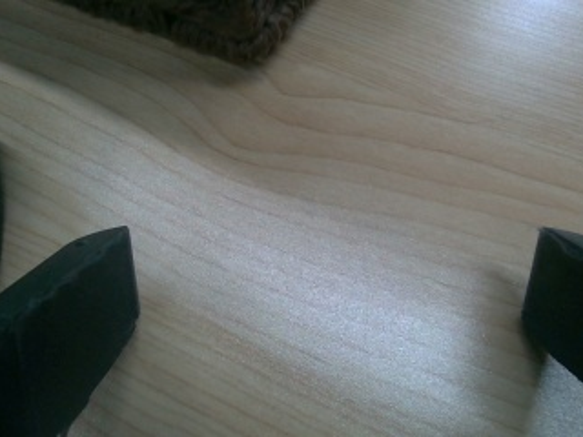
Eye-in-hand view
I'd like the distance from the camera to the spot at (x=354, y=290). Approximately 10.1 cm.
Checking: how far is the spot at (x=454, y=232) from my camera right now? About 10.8 cm from the camera.
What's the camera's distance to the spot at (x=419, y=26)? 14.2 cm or so.
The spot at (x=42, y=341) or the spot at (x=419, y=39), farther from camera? That would be the spot at (x=419, y=39).
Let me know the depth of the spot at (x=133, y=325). Its depth is about 9.2 cm.
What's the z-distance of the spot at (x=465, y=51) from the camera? That's 13.6 cm.
